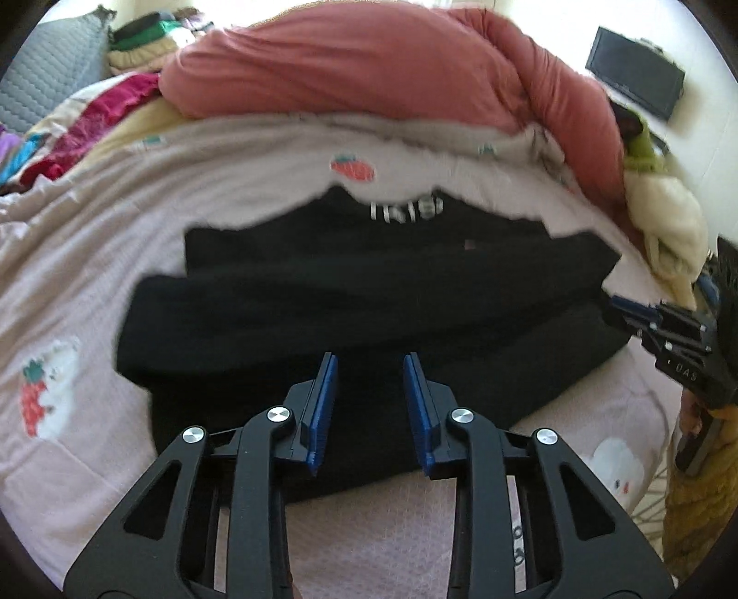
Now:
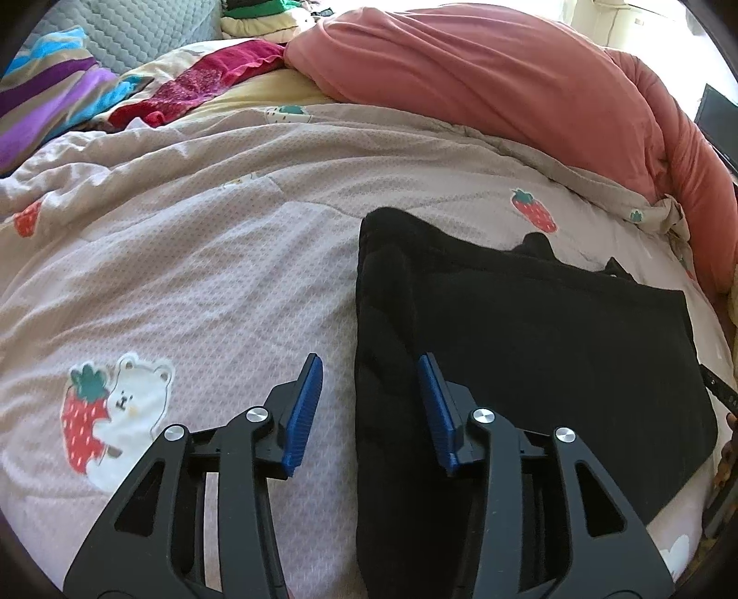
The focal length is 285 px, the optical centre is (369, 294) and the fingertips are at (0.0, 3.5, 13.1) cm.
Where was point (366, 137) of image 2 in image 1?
[198, 151]
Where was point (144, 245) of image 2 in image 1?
[56, 271]
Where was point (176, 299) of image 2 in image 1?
[78, 298]
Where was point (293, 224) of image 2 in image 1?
[144, 229]
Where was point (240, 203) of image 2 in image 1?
[111, 225]
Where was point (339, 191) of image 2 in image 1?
[178, 198]
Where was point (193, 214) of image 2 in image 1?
[83, 240]
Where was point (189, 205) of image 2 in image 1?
[81, 235]
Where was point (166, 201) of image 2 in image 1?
[67, 236]
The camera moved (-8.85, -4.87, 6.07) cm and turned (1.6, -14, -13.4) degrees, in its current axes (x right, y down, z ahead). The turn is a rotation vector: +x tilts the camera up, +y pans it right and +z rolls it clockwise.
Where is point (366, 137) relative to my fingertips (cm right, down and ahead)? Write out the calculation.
Match in image 1: (198, 151)
Lens distortion: too large to triangulate
Depth by eye ≈ 25.4 cm
Right of the camera ≈ -0.3 cm
Down from the camera ≈ -15.7 cm
From the fingertips = (right, down, depth) - fingertips = (-0.3, -15.7, 25.4) - (0.0, 3.5, 13.1) = (-0.3, -19.2, 12.3) cm
Between the fingers? no
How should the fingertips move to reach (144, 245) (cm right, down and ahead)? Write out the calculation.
Match in image 1: (56, 271)
Lens distortion: too large to triangulate
Depth by eye ≈ 15.2 cm
Right of the camera ≈ -15.8 cm
Down from the camera ≈ -3.4 cm
From the fingertips = (right, down, depth) - fingertips = (-15.8, -3.4, 15.2) - (0.0, 3.5, 13.1) = (-15.8, -6.9, 2.1) cm
Between the fingers? no
